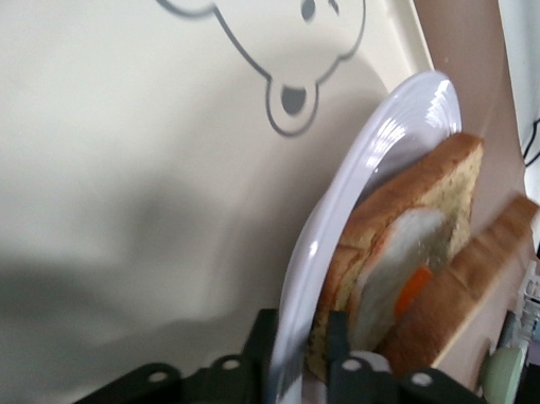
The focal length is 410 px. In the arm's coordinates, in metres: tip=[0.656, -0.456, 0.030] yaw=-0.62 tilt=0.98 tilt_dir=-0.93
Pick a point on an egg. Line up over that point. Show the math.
Egg: pixel (404, 270)
Going straight down, the gripper lands at: (303, 349)
Offset right in the picture: about 0.063 m
Offset up in the picture: about 0.010 m
Picture right, in the arm's axes = (cos(yaw), sin(yaw)) = (cos(-0.62), sin(-0.62)) = (0.814, -0.581)
Picture up, in the arm's axes = (-sin(yaw), cos(yaw)) = (0.581, 0.814)
Move = offset right * picture right + offset up * picture up = 0.063 * (0.814, -0.581) + 0.010 * (0.581, 0.814) = (0.057, -0.028) m
Goal = tip + move = (0.656, -0.456) + (0.057, -0.028) = (0.713, -0.484) m
Length of the move = sqrt(0.057^2 + (-0.028)^2) = 0.064 m
Lined up to begin with (within 0.02 m)? 0.064 >= 0.02, so no
